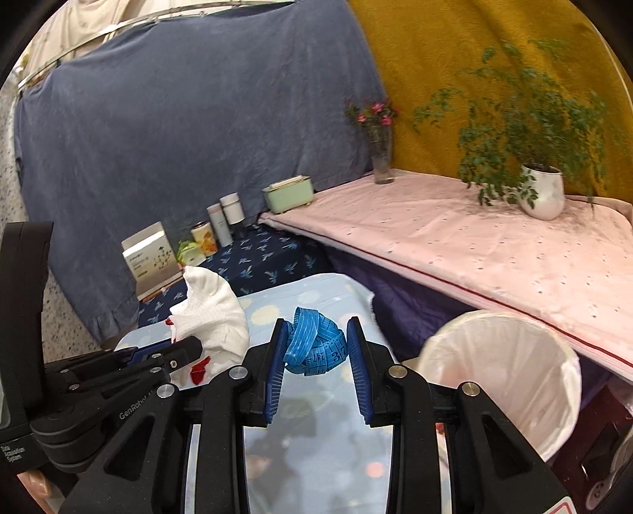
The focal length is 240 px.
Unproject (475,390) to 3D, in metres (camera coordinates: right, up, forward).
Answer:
(0.052, -0.041, 0.061)

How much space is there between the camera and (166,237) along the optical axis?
91.1 cm

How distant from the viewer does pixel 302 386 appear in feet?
1.041

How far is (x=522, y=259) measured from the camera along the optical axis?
0.357m

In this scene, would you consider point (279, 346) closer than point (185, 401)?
No

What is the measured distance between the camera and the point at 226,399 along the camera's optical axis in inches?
2.48

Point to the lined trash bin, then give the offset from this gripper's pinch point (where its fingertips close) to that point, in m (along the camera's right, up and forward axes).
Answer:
[503, 368], offset (0.330, -0.147, 0.188)

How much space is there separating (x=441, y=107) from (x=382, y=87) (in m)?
0.641

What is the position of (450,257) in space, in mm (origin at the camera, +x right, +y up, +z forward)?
(254, 17, 422)

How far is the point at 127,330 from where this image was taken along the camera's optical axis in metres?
0.821

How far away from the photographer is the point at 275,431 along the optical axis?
10.15 inches

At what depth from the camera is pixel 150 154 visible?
0.741 m

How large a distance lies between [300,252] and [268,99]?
719 millimetres

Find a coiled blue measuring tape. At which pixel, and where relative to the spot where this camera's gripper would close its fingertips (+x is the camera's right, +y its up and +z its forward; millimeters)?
[315,342], offset (-3, -5, -1)

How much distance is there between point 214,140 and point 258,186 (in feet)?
0.998

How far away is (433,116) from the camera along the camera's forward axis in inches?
17.82

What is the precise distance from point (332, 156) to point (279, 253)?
2.085 feet

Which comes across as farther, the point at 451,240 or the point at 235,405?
the point at 451,240

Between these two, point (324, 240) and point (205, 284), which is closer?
point (205, 284)
